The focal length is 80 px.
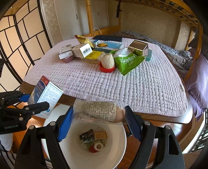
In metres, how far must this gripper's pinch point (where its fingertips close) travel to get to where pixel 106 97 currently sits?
0.048

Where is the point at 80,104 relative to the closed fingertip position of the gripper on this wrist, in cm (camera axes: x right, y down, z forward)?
(-2.7, -1.4, -2.4)

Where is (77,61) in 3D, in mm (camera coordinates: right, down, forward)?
(-79, -94, 264)

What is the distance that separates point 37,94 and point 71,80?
10.5cm

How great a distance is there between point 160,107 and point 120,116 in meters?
0.124

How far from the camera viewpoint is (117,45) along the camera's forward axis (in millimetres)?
280

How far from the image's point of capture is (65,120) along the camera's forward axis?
0.254 feet

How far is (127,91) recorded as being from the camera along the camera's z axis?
6.94 inches

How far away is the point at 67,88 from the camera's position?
0.642 feet

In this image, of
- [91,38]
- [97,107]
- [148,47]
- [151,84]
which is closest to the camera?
[97,107]

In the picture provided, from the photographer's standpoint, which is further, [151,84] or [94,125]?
[94,125]

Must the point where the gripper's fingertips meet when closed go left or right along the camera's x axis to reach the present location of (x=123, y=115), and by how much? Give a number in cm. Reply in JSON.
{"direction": "right", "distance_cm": 2.9}

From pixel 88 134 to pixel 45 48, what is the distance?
1.588 meters

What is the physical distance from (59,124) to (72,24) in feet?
5.882

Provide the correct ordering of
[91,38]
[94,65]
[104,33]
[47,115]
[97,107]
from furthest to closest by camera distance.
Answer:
[104,33]
[91,38]
[94,65]
[47,115]
[97,107]

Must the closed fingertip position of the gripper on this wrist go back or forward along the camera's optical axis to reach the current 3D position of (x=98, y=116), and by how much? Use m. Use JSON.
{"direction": "back", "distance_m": 0.036}

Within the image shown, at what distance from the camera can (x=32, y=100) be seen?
118 mm

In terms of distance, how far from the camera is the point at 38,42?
39.03 inches

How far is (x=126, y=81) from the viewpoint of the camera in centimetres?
19.3

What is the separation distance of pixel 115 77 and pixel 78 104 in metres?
0.131

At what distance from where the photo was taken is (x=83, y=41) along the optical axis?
0.232m

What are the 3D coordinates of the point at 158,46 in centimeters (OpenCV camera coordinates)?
(35.6, -25.3, 34.0)

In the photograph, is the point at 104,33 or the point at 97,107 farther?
the point at 104,33

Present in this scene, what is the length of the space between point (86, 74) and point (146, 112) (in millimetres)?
178

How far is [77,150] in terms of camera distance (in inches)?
11.96

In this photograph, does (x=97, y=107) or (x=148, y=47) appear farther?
(x=148, y=47)

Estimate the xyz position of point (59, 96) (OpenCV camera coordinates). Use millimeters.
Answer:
(-82, 19, 150)
